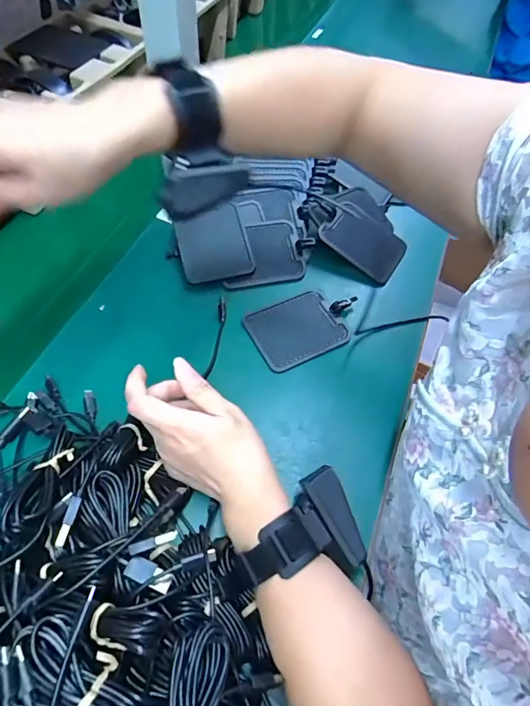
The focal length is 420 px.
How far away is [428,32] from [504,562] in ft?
4.001

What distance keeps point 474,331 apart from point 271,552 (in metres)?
0.190

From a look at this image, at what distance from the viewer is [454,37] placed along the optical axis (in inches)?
40.69

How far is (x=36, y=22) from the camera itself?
0.641m

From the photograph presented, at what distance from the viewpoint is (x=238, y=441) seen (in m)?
0.306

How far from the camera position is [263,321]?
1.484ft

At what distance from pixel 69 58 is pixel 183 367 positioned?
0.457m

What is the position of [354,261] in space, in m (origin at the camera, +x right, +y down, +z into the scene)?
(0.104, -0.106, 0.490)

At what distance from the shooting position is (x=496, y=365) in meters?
0.249

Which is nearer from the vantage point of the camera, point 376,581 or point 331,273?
point 376,581

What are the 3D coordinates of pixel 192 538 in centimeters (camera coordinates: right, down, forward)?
(-5.5, 14.1, 32.2)

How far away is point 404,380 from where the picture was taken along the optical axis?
0.476 m

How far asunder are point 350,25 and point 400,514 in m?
1.117

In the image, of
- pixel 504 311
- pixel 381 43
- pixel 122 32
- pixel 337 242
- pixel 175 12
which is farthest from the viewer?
pixel 381 43

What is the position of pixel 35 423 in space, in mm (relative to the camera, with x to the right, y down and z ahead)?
(-193, 59, 357)

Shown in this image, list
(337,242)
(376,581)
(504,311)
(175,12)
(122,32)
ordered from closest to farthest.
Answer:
1. (504,311)
2. (175,12)
3. (376,581)
4. (337,242)
5. (122,32)

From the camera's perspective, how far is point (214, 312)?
1.543 feet

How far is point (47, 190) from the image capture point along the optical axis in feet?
0.867

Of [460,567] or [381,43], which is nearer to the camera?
[460,567]

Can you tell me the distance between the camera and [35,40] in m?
0.541

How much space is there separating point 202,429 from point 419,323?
28.2cm

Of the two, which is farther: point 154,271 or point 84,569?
point 154,271

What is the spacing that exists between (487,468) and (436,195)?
22.6cm
